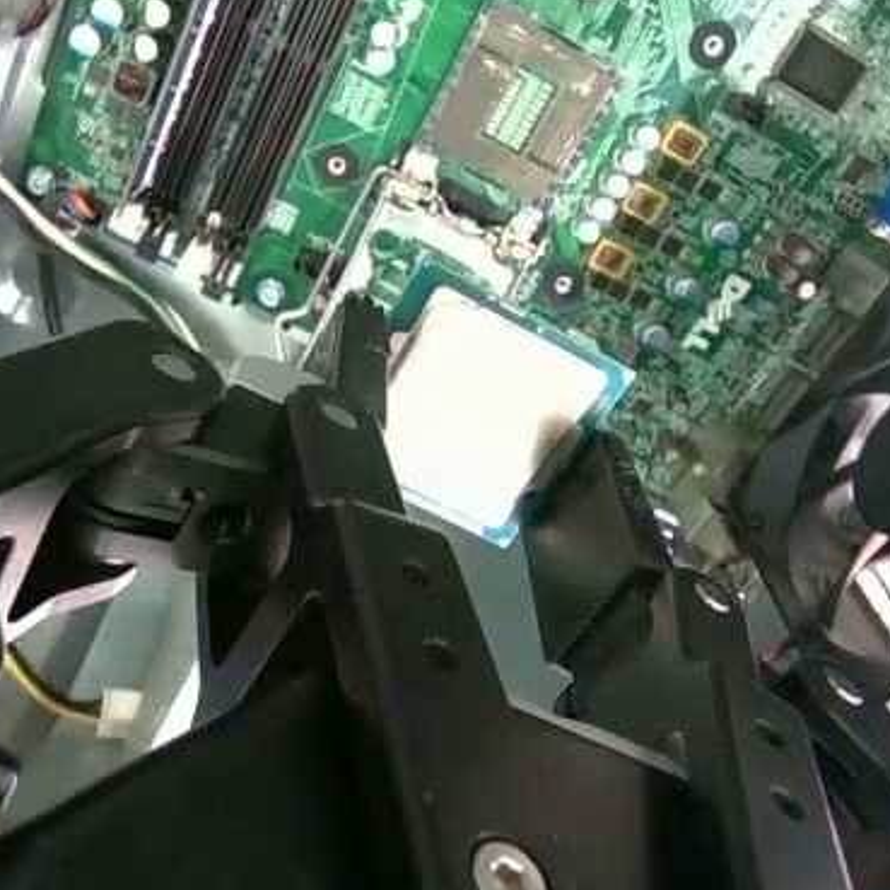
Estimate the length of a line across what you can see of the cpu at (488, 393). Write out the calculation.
True size ≈ 3.5 cm
Edge pixels: (427, 507), (529, 317)
Size in pixels = √((529 - 427)² + (507 - 317)²) = 216 px
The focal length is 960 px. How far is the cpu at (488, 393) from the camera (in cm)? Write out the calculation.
Distance = focal length · true size / size in pixels = 960 · 3.5 / 216 = 15.6 cm
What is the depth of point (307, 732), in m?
0.075
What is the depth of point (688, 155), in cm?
26.2
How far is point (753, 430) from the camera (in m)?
0.313
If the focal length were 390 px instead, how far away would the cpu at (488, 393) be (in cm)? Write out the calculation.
Distance = focal length · true size / size in pixels = 390 · 3.5 / 216 = 6.3 cm
